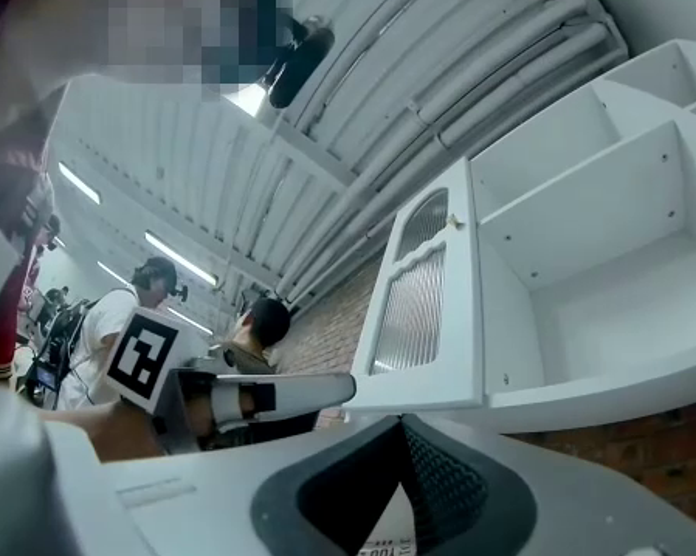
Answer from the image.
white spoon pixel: White spoon not found
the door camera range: 41.5 cm
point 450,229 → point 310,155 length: 151.3 cm
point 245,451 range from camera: 6.8 cm
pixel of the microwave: Not in the image
